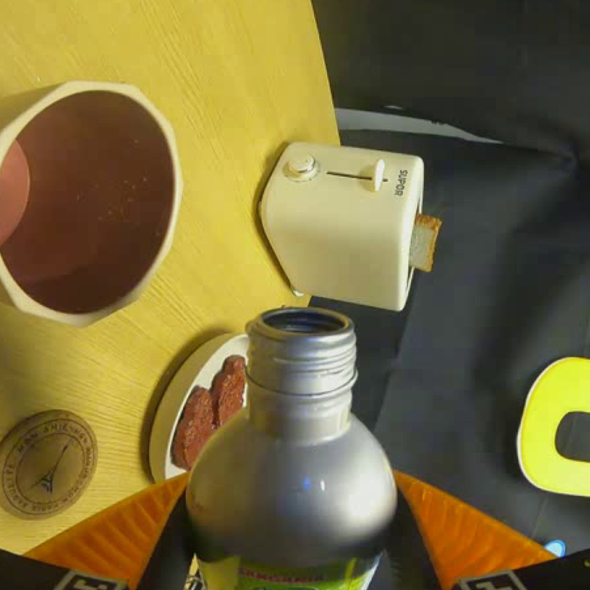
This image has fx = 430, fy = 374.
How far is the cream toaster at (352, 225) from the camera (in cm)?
43.6
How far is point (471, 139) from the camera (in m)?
0.933
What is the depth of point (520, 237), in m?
0.800
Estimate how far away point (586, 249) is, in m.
0.771
